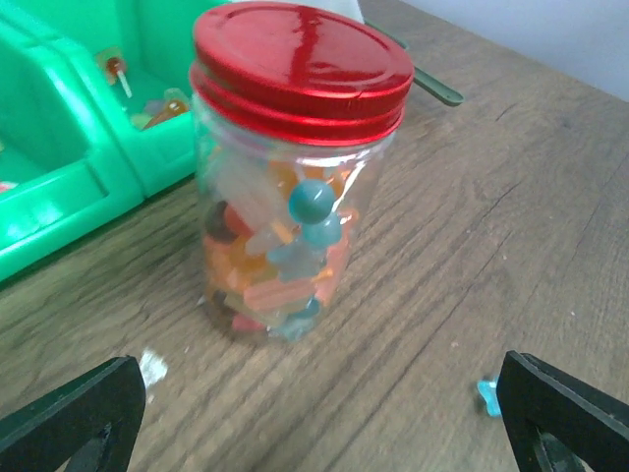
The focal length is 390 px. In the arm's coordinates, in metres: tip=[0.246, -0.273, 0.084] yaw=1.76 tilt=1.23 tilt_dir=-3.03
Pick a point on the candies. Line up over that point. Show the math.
Candies: at (270, 251)
Where the gripper would land: (283, 463)
Gap right in the image ≈ -0.015 m
Gap up in the image ≈ 0.047 m
Image right, in the arm's axes = (cos(yaw), sin(yaw)) = (cos(1.76), sin(1.76)) = (-0.188, 0.982)
Image up, in the arm's axes = (-sin(yaw), cos(yaw)) = (-0.982, -0.188)
Move = gap right × image right + gap up × image up = -0.015 × (-0.188, 0.982) + 0.047 × (-0.982, -0.188) = (-0.043, -0.024) m
Goal = tip + move = (0.246, -0.273) + (-0.043, -0.024) = (0.203, -0.297) m
Distance to move = √((-0.043)² + (-0.024)²) = 0.049 m
Lined up before the move (within 0.02 m)? 0.049 ≥ 0.02, so no
